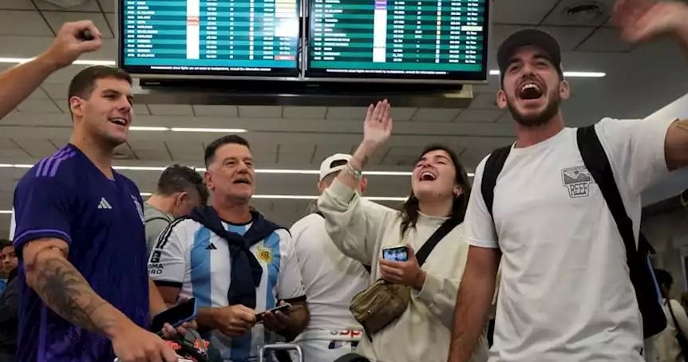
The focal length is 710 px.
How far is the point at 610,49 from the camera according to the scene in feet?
24.6

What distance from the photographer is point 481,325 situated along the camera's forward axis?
8.43 ft

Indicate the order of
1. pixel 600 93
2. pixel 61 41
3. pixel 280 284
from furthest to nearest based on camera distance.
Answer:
pixel 600 93 > pixel 280 284 > pixel 61 41

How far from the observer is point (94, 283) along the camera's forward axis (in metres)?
2.09

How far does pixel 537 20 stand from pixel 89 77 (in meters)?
5.09

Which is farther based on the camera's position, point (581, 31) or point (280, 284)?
point (581, 31)

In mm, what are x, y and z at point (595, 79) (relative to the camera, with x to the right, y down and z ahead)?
(2878, -1169, 8426)

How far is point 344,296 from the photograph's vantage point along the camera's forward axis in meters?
3.54

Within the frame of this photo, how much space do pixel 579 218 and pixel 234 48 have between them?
6.20 ft

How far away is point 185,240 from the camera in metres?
3.21

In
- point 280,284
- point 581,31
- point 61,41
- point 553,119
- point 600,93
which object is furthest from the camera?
point 600,93

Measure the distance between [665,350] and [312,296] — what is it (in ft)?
9.61

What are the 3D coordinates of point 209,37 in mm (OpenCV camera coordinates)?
(-650, -690, 3381)

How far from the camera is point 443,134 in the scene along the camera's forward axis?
10399mm

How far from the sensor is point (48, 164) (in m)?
2.12

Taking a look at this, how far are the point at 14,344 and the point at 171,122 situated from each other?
5.04 meters

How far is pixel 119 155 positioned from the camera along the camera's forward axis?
11470 mm

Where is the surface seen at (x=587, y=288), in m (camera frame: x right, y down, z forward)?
(0.70, 0.31, 2.11)

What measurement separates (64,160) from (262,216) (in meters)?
1.61

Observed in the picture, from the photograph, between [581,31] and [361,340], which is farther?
[581,31]

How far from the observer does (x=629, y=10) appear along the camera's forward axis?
1902 millimetres

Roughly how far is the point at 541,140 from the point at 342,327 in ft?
5.00

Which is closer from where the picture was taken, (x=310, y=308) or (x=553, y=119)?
(x=553, y=119)
